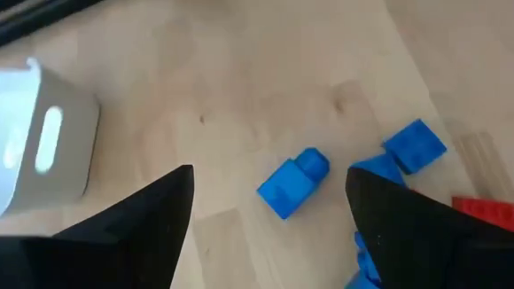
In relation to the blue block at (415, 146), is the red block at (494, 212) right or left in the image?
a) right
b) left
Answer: a) right
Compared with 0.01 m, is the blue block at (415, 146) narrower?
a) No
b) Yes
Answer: a) No
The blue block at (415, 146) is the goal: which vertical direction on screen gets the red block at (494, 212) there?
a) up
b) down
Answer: a) up
